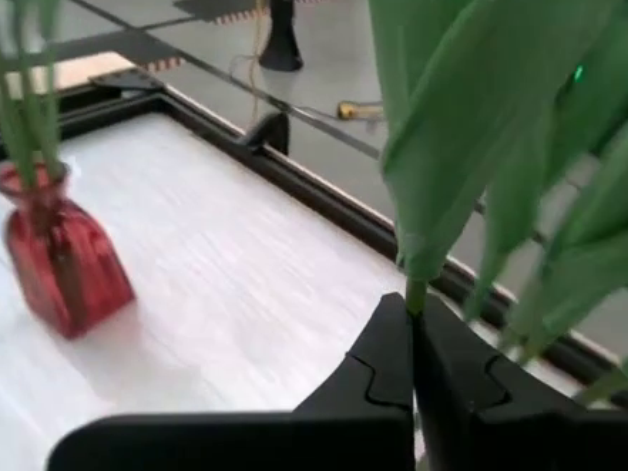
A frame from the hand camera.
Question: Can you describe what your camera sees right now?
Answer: A white work surface with a raised black frame fills much of the view, and a shiny red container stands on it at the left with green stems rising from it. Large green leaves hang down on the right, above the dark jaws of my gripper. Past the frame there is a grey floor with a few objects and cables on it.

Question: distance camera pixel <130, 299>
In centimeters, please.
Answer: 35.1cm

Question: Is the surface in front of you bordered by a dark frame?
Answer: Yes, a black frame runs along the edge of the white surface.

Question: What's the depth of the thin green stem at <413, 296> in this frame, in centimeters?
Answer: 9.8cm

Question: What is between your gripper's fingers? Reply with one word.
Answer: Stem

